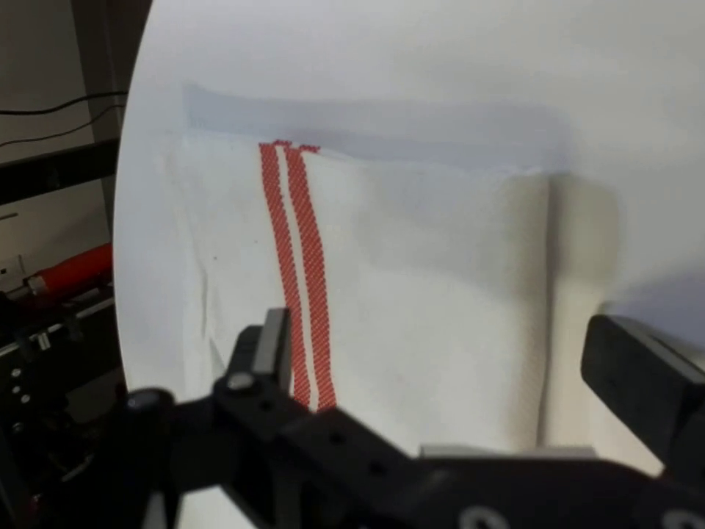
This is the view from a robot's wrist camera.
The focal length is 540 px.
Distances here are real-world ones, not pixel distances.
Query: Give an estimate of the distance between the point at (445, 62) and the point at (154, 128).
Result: Roughly 6.6 inches.
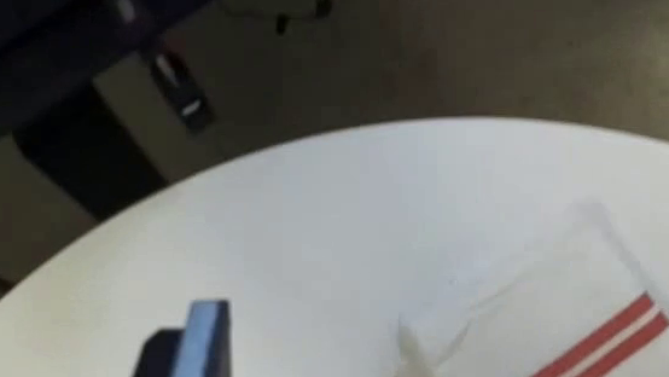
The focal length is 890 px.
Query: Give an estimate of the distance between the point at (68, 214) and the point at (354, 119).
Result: Roughly 20.0 inches.
